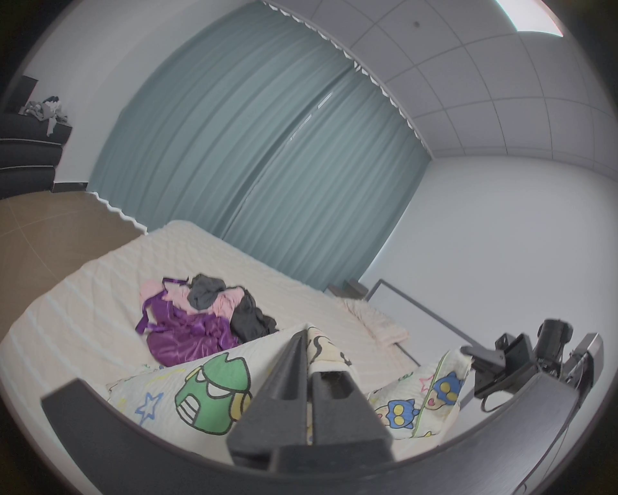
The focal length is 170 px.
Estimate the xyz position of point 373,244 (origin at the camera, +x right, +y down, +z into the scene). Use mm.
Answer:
(851, -40, 2077)

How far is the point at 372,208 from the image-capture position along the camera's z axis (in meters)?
1.905

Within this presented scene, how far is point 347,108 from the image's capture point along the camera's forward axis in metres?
1.454

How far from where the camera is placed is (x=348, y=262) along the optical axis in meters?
2.015

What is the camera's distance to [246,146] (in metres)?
1.283

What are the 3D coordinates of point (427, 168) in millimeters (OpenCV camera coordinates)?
(1813, -1195, 2049)

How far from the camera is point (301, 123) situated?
1.355 m

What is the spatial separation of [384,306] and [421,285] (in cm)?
44.7

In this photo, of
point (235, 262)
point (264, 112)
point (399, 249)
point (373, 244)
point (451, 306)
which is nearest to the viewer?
point (235, 262)

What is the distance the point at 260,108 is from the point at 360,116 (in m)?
1.087

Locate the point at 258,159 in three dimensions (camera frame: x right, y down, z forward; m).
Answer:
(-0.438, -0.782, 1.352)

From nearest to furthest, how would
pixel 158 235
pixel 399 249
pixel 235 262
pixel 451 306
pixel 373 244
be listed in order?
pixel 158 235
pixel 235 262
pixel 451 306
pixel 399 249
pixel 373 244

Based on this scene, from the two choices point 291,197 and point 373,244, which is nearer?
point 291,197

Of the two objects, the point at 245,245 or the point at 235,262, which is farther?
the point at 245,245

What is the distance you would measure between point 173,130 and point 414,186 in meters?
2.873

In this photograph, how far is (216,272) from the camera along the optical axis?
0.740m

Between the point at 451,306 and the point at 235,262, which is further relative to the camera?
the point at 451,306

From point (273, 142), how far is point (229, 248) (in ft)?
3.311

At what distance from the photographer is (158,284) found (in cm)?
40.0

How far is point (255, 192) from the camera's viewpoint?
1.427 metres

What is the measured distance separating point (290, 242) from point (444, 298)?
1564mm

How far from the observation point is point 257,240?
155.7 cm

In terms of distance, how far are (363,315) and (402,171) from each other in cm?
185.6
